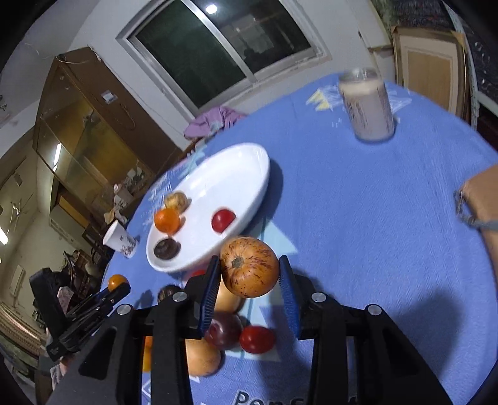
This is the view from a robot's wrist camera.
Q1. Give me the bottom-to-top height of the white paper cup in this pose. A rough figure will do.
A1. approx. 78 mm

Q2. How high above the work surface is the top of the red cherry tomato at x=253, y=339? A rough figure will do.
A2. approx. 25 mm

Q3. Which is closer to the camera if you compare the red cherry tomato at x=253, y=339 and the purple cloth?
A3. the red cherry tomato

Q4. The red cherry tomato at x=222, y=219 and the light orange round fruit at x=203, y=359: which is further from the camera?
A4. the red cherry tomato

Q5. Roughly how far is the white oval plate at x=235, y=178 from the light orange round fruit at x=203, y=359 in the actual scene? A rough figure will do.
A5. approx. 273 mm

